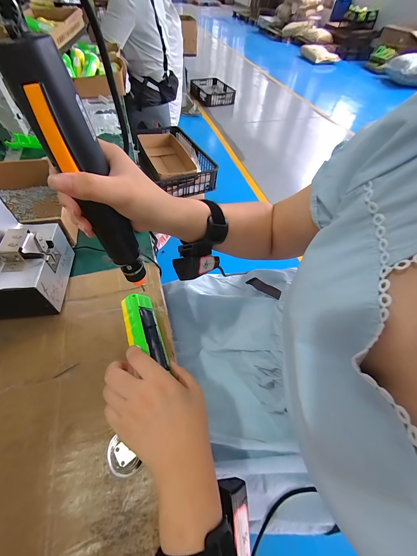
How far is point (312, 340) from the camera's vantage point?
0.699 feet

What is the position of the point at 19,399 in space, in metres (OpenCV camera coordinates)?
(-0.238, 0.150, 0.295)

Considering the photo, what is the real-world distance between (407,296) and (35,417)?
1.312 feet

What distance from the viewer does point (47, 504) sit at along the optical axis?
0.250 m

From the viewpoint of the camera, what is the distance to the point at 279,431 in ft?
1.138

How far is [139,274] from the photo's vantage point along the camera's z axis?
0.298m

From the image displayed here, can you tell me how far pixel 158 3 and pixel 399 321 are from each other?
1.637 meters

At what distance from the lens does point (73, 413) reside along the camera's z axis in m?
0.293

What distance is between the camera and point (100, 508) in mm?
251

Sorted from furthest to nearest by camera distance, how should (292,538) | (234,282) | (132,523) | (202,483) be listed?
(234,282)
(292,538)
(132,523)
(202,483)

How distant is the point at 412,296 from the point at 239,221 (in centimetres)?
19.4

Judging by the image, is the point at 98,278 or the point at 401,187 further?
the point at 98,278

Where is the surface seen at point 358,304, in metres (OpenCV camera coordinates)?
(0.115, 0.019, 0.187)

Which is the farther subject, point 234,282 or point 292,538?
point 234,282

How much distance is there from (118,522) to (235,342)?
252mm

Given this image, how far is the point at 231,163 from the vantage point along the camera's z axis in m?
2.354

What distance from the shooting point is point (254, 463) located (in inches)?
12.90

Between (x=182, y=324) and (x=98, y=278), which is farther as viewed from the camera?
(x=182, y=324)

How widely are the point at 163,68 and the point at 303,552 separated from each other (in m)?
1.787

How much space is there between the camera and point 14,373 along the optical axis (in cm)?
30.9

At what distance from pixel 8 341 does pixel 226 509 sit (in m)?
0.342

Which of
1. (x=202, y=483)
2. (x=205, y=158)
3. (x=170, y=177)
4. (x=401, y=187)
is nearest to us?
(x=401, y=187)

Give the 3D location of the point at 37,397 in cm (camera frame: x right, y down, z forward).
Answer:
(-21.8, 14.9, 29.8)
